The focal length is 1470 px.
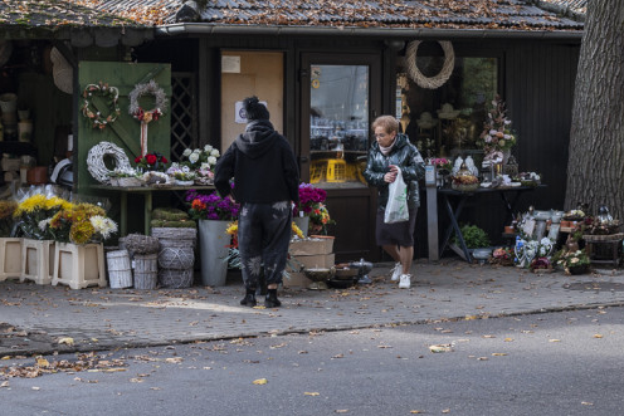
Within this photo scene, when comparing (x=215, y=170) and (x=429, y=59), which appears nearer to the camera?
(x=215, y=170)

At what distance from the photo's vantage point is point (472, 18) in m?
18.8

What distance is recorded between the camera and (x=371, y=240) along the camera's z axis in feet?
61.6

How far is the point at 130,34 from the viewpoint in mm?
16446

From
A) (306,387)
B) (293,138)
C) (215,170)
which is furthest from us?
(293,138)

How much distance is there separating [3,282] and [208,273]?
235 cm

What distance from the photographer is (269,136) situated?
14306mm

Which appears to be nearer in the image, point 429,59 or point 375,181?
point 375,181

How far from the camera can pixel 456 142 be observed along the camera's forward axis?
1985cm

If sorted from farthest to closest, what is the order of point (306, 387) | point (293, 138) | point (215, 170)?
point (293, 138) → point (215, 170) → point (306, 387)

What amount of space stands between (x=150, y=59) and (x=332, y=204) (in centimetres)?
290

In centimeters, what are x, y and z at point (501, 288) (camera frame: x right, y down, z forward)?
(207, 88, 1616)

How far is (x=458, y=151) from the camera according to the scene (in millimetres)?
19727

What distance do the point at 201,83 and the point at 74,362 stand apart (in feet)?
23.7

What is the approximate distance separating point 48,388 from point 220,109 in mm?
8402

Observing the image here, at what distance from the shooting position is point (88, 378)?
33.4 feet

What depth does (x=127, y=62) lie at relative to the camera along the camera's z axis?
664 inches

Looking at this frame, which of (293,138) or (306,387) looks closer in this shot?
(306,387)

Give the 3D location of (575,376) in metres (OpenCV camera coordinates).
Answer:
(1.86, 1.19, 10.45)

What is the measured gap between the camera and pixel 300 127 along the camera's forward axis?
1822cm

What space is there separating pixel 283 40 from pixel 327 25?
33.2 inches

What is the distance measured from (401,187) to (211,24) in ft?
9.45

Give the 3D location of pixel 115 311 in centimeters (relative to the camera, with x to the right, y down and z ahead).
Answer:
(-187, 98, 1396)
